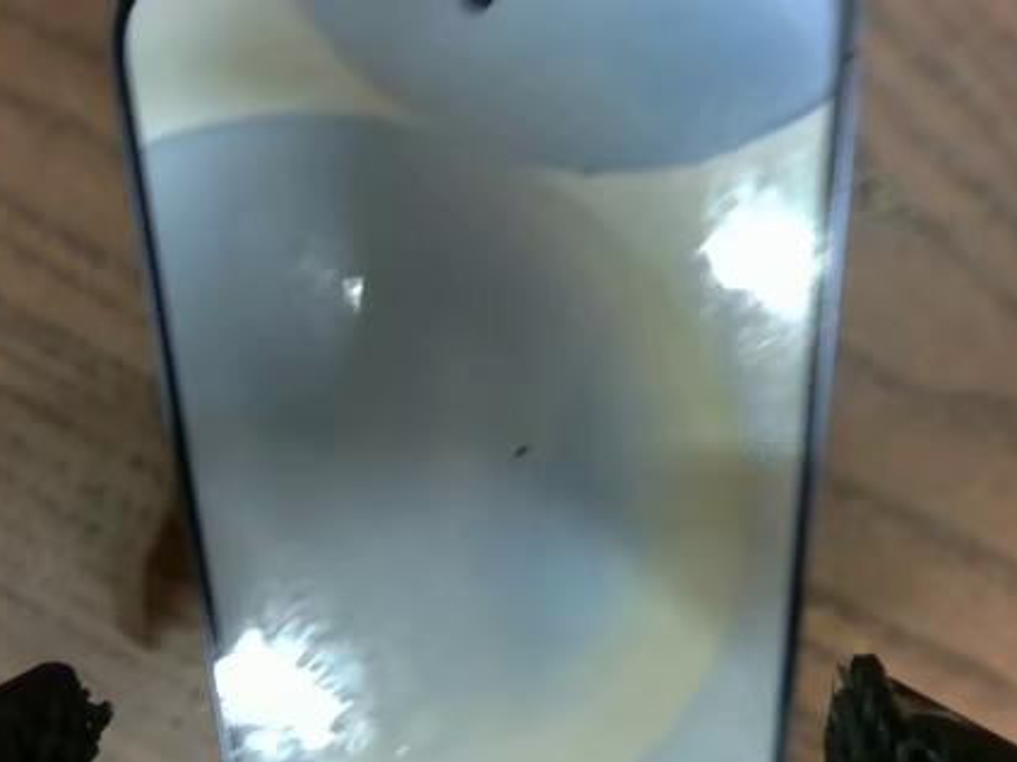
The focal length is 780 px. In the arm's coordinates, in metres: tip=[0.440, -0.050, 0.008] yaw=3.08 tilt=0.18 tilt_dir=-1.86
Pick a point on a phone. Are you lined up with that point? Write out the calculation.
Phone: pixel (494, 200)
Spot straight below the gripper: (462, 692)
Error right in the picture: about 0.002 m
Error up in the picture: about 0.060 m
Picture right, in the arm's axes = (cos(yaw), sin(yaw)) = (cos(3.08), sin(3.08)) = (-0.998, 0.062)
Picture up, in the arm's axes = (-sin(yaw), cos(yaw)) = (-0.062, -0.998)
Move = error right * picture right + error up * picture up = 0.002 * (-0.998, 0.062) + 0.060 * (-0.062, -0.998) = (-0.006, -0.060) m
New position = tip + move = (0.440, -0.050) + (-0.006, -0.060) = (0.434, -0.110) m
Distance to move = sqrt((-0.006)^2 + (-0.060)^2) = 0.060 m
Lined up (within 0.02 m)? 0.060 >= 0.02, so no
